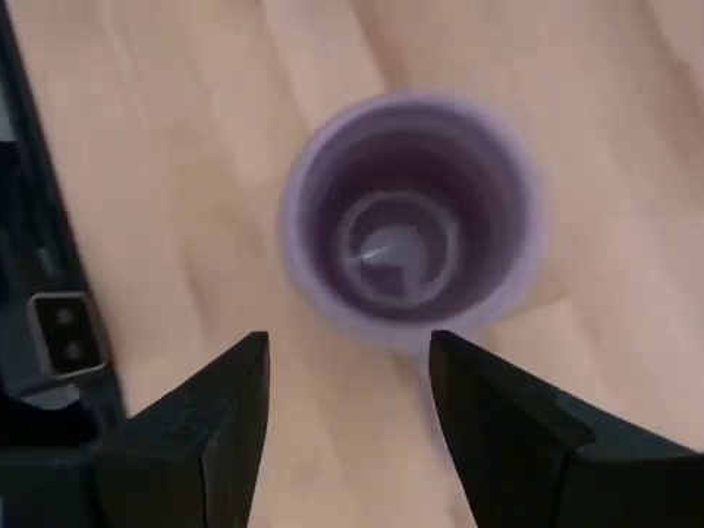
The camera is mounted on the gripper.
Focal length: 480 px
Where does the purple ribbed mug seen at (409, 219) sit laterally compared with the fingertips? For the purple ribbed mug seen at (409, 219): 3.9 cm to the right.
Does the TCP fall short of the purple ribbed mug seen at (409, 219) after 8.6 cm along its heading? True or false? true
